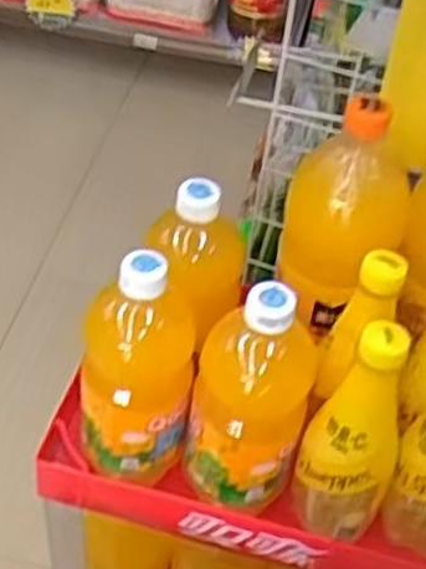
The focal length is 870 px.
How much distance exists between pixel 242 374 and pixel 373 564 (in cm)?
19.0

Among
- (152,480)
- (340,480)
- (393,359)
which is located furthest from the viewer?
(152,480)

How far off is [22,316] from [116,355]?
1.357 metres

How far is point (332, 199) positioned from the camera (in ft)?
2.025

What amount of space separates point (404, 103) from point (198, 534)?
0.392m

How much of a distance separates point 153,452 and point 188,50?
1748mm

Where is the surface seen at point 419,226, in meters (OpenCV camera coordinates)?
(0.148, -0.042, 0.637)

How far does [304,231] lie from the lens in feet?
2.075

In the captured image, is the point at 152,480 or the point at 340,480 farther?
the point at 152,480

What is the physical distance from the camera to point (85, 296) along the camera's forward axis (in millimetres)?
1887

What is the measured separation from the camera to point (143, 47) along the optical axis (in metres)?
2.235

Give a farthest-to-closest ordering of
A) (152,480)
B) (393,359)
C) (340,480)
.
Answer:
(152,480)
(340,480)
(393,359)

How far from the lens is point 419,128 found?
778 mm

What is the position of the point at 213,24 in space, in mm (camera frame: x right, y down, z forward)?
(-1, -653, 2191)

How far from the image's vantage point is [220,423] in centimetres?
58.9

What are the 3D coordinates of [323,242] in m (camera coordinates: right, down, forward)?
(0.079, -0.030, 0.635)

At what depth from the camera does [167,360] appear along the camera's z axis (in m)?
0.594

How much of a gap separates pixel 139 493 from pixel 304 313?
7.28 inches

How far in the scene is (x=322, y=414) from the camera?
590mm

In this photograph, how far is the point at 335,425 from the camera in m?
0.578

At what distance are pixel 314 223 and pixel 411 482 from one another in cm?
19.1
